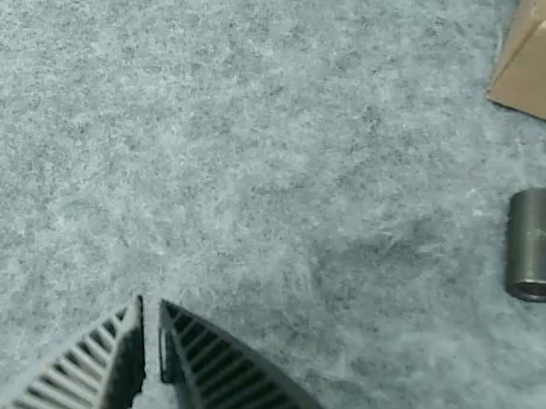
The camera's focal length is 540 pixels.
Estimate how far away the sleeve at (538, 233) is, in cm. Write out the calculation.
Physical span ≈ 3.6 cm
Opposite edges: (538, 188), (538, 302)
Span in the image = 302 − 188 = 114 px
Distance = focal length × physical span / span in the image = 540 × 3.6 / 114 = 17.1 cm
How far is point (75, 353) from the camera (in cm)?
10.4
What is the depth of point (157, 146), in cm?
20.7
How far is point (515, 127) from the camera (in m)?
0.198
